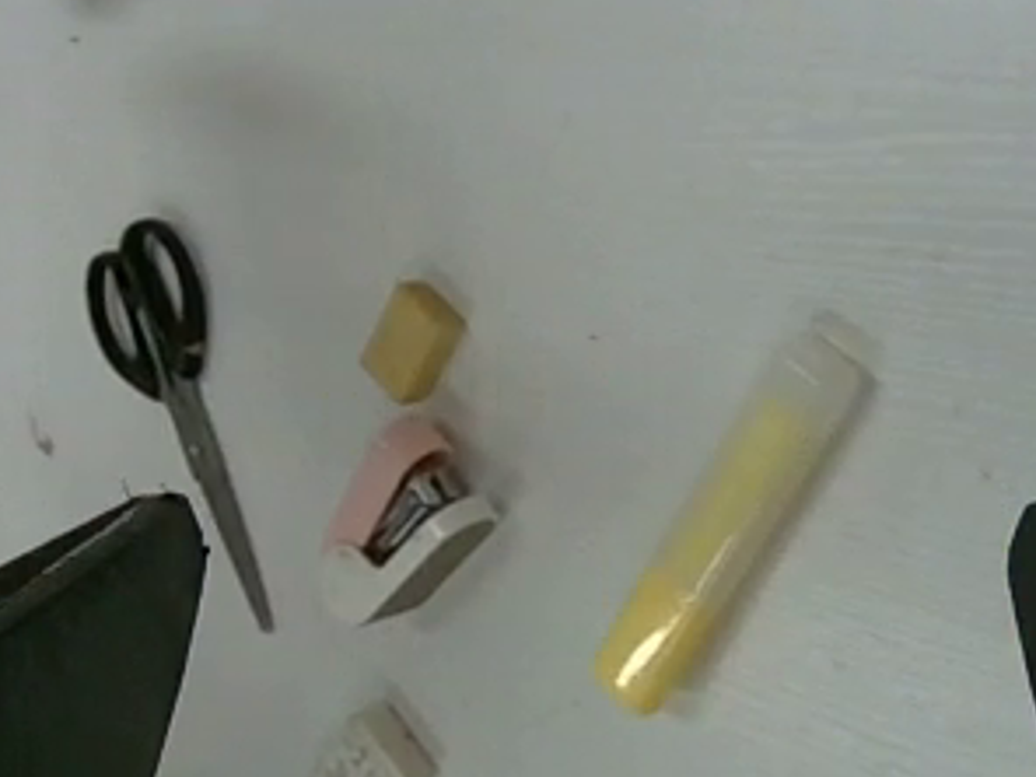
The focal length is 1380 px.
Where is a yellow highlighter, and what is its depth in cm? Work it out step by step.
Location: (806, 393)
Edges: (690, 497), (768, 545)
Apparent span = √((768 − 690)² + (545 − 497)²) = 92 px
Actual span ≈ 2.3 cm
Distance from the camera = focal length × actual span ÷ apparent span = 1380 × 2.3 ÷ 92 = 34.5 cm
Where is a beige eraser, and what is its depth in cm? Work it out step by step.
Location: (418, 334)
Edges: (385, 392), (437, 296)
Apparent span = √((437 − 385)² + (392 − 296)²) = 109 px
Actual span ≈ 3.5 cm
Distance from the camera = focal length × actual span ÷ apparent span = 1380 × 3.5 ÷ 109 = 44.3 cm
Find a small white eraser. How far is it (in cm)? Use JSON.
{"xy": [372, 771], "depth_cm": 44.8}
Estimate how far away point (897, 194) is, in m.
0.326
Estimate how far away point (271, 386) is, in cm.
48.1
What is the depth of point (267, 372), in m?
0.482
